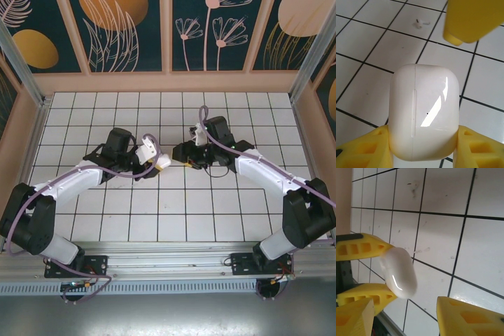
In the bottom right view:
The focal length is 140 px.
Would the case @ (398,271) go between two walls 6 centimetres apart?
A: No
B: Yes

B

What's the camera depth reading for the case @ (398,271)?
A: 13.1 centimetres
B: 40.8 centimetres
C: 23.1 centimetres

A

